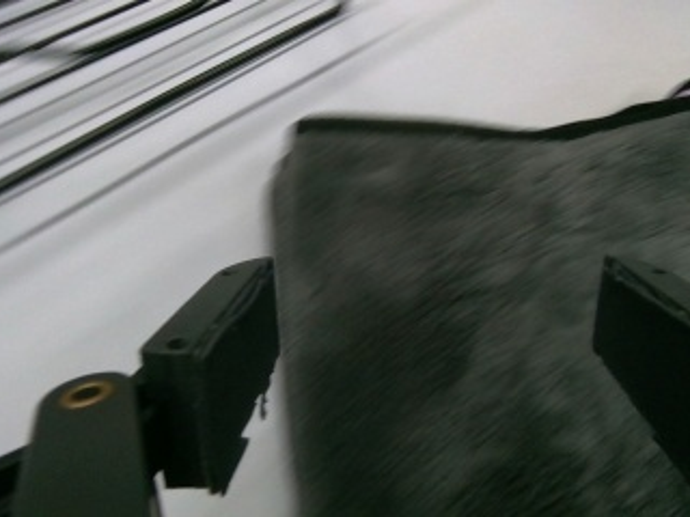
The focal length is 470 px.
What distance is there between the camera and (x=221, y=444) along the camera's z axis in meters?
0.072

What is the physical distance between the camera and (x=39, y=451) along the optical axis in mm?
55

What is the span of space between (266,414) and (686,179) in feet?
0.608

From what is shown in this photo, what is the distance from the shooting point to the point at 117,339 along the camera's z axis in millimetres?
166

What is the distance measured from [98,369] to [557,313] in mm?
155

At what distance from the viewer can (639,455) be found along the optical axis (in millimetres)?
127

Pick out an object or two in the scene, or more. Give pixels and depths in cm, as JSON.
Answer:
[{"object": "dark grey cloth pouch", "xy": [535, 324], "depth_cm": 15.2}]

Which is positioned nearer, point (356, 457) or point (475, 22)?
point (356, 457)

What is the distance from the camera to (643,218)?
0.173 m

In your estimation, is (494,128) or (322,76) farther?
(322,76)

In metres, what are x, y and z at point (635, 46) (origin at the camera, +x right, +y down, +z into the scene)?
(0.147, -0.108, 0.223)

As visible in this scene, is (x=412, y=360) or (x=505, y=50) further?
(x=505, y=50)

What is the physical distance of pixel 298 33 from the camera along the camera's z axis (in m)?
0.231

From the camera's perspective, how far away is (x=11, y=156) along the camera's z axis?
0.202 meters

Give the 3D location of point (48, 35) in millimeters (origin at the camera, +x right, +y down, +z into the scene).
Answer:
(-139, -106, 234)

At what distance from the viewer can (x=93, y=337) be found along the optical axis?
167mm

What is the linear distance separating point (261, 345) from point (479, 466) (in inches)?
3.28

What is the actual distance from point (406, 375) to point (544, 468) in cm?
4.9
